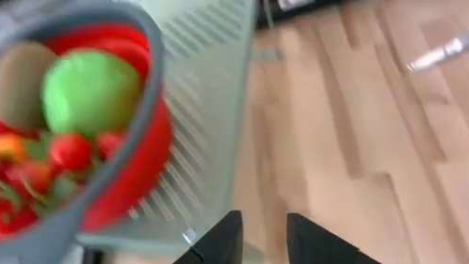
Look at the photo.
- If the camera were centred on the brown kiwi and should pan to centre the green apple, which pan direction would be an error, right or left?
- left
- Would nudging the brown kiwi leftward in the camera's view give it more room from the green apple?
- yes
